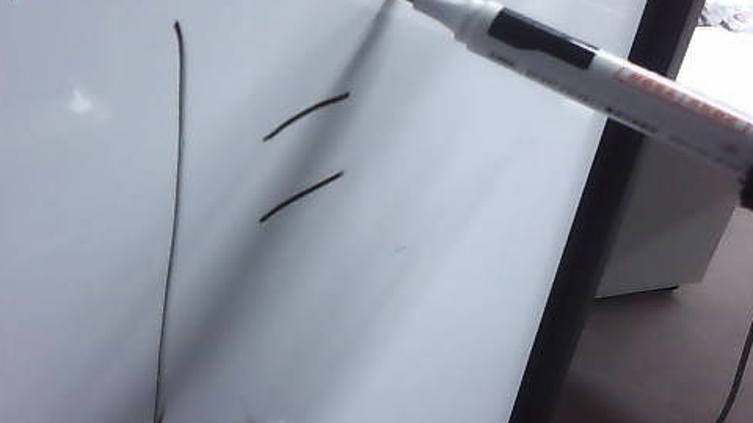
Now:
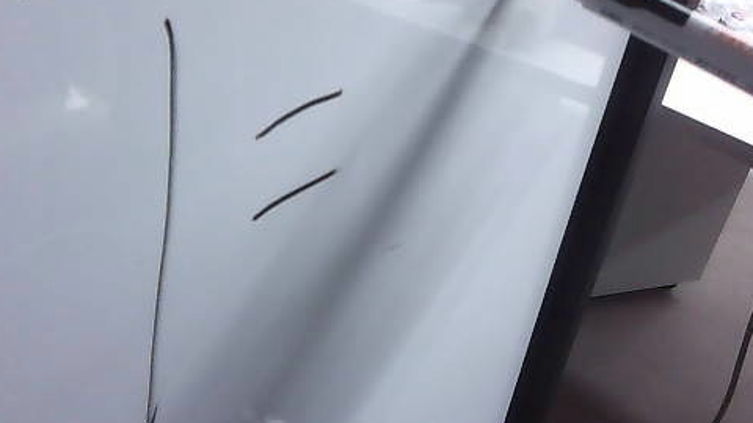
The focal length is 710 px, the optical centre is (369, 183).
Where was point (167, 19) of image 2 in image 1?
[176, 22]
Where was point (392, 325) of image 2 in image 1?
[397, 326]
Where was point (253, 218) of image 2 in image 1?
[260, 220]
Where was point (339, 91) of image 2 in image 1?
[347, 93]
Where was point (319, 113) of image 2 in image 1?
[326, 114]
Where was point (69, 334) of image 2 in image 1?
[77, 336]
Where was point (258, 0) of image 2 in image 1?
[265, 3]
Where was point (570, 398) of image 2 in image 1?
[571, 400]
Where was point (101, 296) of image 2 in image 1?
[109, 298]
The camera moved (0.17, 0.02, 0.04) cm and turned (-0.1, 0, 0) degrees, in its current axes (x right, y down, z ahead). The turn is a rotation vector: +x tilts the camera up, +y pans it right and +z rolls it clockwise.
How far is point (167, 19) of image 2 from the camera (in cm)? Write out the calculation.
Same point in image 1: (176, 22)
Lens distortion: small
With the camera's turn undone = (176, 22) rotated by (0.1, 0, 0) degrees = (176, 21)
Shift in x = 176 - 167 = 9 px, too small to triangulate
Estimated depth ≈ 15.6 cm
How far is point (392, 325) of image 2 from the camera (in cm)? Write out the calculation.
Same point in image 1: (397, 326)
Lens distortion: small
With the camera's turn undone = (397, 326) rotated by (0.1, 0, 0) degrees = (397, 325)
Shift in x = 397 - 392 = 5 px, too small to triangulate
Estimated depth ≈ 31.0 cm
